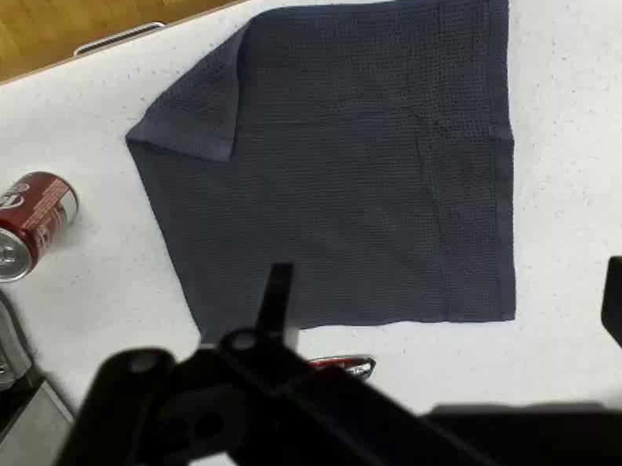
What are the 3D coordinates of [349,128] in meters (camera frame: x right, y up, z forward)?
(0.035, 0.095, 0.512)

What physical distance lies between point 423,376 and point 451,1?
16.25 inches

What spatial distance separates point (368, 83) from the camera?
0.492 m

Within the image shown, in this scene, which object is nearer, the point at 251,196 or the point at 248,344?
the point at 248,344

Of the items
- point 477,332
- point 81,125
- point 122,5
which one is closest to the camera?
point 81,125

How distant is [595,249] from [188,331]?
43.9cm

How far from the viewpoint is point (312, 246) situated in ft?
1.881

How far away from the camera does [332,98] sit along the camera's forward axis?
0.499 meters

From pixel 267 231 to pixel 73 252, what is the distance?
19.6 centimetres

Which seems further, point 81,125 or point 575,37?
point 81,125

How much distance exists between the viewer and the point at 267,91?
49.8 cm

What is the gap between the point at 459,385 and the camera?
0.670 meters

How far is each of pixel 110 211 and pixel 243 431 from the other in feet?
1.589

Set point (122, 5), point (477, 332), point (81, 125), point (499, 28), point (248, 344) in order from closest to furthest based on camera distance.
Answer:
1. point (248, 344)
2. point (499, 28)
3. point (81, 125)
4. point (477, 332)
5. point (122, 5)

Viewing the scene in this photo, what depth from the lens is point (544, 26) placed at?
46.8cm

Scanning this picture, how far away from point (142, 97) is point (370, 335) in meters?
0.341

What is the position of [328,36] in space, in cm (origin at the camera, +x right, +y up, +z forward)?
(1.5, 16.5, 47.4)

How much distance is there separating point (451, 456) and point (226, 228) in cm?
50.2

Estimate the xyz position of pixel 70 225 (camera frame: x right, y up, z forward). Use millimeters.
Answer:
(-232, 8, 569)

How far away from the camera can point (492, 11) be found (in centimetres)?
45.9

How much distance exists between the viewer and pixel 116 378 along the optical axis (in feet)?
0.347

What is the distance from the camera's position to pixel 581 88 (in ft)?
1.619
